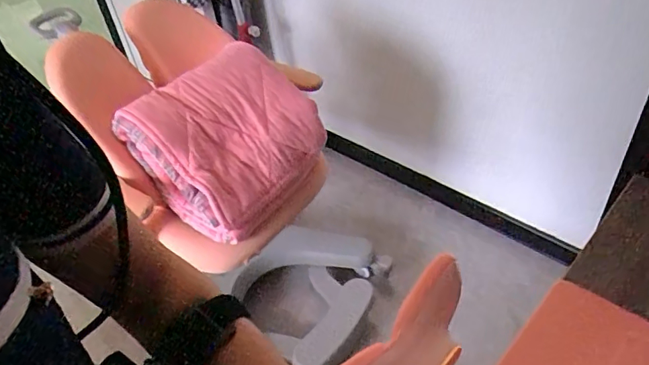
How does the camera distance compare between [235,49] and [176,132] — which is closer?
[176,132]

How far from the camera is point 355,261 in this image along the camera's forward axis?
1.45m

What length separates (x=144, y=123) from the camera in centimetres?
92.2

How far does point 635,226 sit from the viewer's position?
65.0 cm

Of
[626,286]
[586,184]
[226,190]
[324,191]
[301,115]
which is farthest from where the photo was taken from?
[324,191]

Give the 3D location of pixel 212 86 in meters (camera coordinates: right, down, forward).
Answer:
(-0.219, -0.188, 0.975)

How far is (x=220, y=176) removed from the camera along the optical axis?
91.7 cm

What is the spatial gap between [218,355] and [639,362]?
0.41 metres

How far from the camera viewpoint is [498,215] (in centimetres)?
154.2

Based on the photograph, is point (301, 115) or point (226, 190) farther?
point (301, 115)

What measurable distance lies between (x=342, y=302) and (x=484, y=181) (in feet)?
1.90

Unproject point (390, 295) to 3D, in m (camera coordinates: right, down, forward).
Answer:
(0.189, 0.323, 1.421)

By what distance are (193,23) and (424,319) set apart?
0.84 m

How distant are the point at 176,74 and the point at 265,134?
0.712 feet

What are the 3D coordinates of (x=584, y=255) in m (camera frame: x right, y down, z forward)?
(0.365, 0.104, 0.700)

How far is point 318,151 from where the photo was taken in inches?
41.86

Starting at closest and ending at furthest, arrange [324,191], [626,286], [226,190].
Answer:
1. [626,286]
2. [226,190]
3. [324,191]

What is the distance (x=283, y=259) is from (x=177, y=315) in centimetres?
116.1

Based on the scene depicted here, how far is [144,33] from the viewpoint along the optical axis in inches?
39.81

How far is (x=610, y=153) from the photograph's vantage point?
114.4 centimetres

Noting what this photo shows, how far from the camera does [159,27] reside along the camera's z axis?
102.6 cm

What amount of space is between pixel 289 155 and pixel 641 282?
24.79 inches

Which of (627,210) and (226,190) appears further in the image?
(226,190)
